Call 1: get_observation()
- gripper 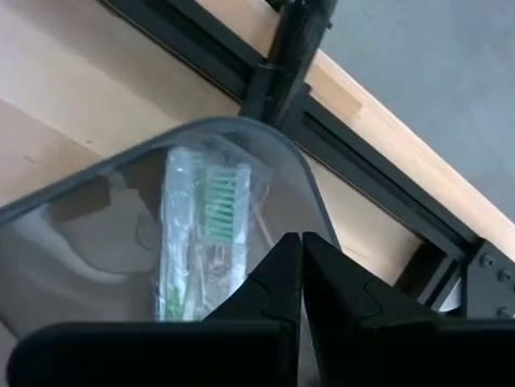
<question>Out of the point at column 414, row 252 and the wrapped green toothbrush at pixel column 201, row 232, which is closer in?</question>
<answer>The wrapped green toothbrush at pixel column 201, row 232.</answer>
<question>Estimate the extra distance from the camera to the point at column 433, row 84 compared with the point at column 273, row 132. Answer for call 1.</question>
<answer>Around 39.1 inches.</answer>
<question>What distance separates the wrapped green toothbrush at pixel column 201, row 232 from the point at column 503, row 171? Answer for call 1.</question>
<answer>Around 59.4 inches.</answer>
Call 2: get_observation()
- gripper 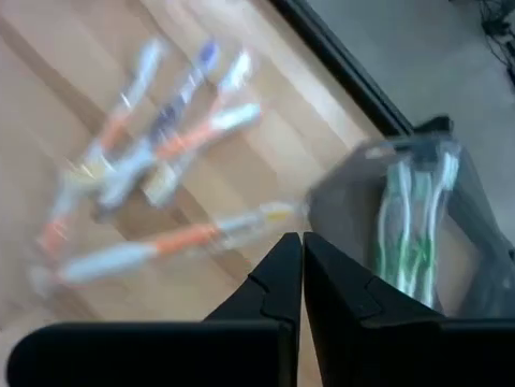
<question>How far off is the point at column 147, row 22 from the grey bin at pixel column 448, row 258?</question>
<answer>Around 15.0 inches.</answer>
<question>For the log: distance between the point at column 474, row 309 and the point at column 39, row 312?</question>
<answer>Around 14.8 inches.</answer>
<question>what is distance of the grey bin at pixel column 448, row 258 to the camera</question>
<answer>Around 14.5 inches.</answer>
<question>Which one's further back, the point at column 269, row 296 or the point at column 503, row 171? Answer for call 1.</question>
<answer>The point at column 503, row 171.</answer>
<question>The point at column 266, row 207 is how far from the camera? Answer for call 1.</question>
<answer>Around 6.9 inches.</answer>
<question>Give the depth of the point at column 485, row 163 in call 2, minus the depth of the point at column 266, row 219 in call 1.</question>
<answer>66.6 inches.</answer>
